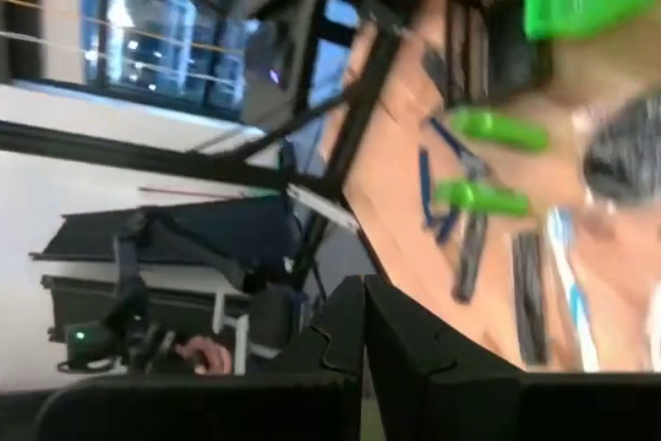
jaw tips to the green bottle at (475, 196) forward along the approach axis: 25.0 cm
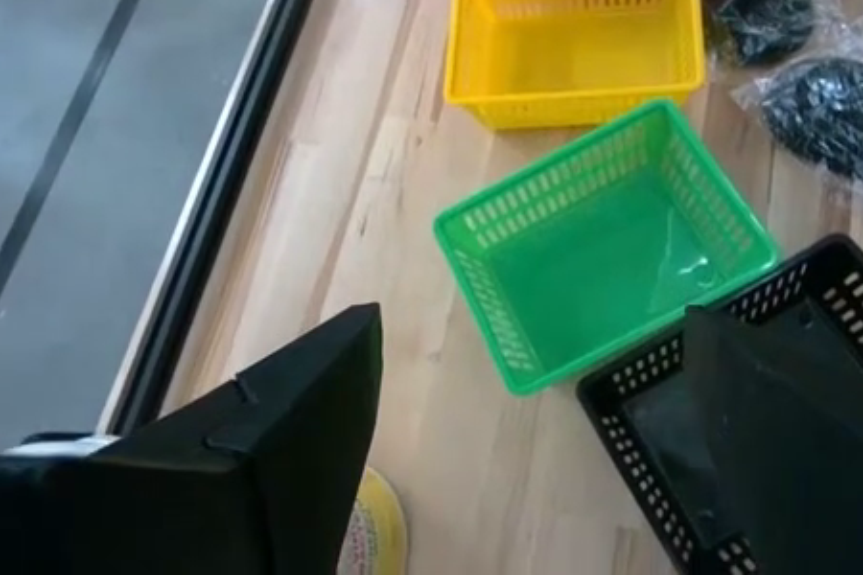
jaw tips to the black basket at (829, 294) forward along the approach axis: 20.2 cm
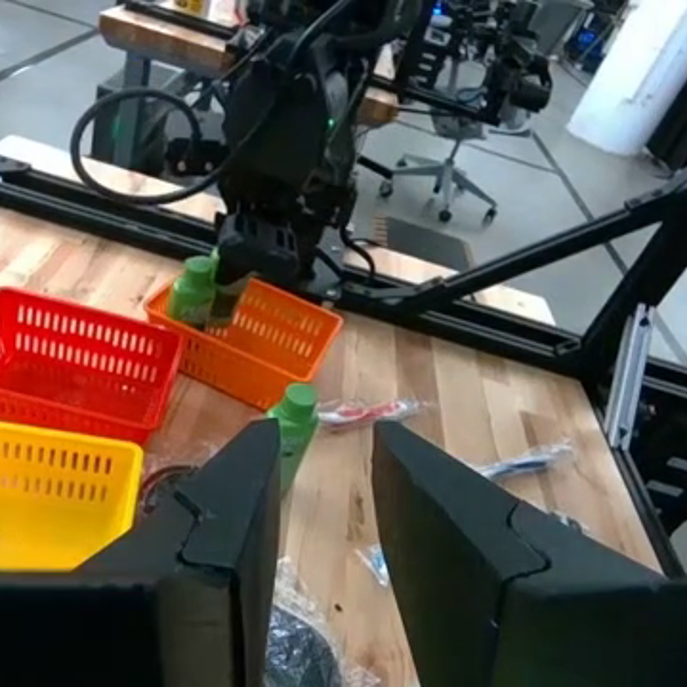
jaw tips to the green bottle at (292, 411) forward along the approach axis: 27.9 cm
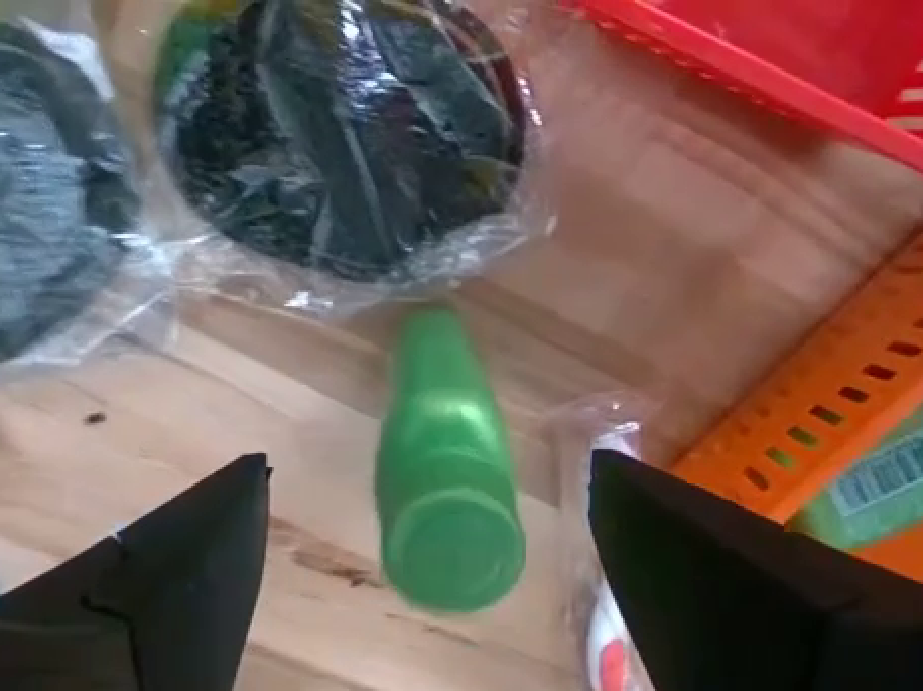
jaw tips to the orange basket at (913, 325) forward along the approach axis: 4.8 cm
